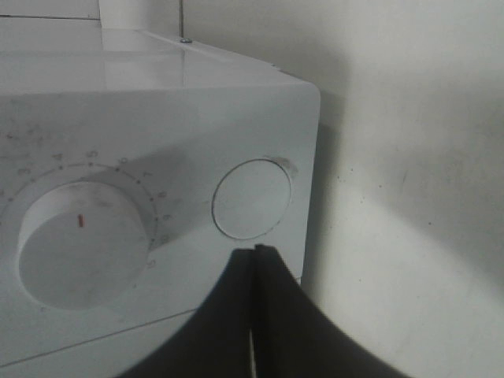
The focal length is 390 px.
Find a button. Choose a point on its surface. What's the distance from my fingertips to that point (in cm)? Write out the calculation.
Where the fingertips would meet: at (252, 275), depth ≈ 12.0 cm
Button: at (252, 199), depth ≈ 16.1 cm
Forward = object depth − fingertip depth = 16.1 − 12.0 = 4.1 cm
Right of the fingertips ≈ 0.0 cm
Down from the fingertips ≈ -2.1 cm
Total distance = √(forward² + right² + down²) = √(4.1² + 0.0² + (-2.1)²) = 4.6 cm
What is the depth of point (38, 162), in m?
0.122
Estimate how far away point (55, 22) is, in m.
0.799
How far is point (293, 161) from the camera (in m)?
0.164
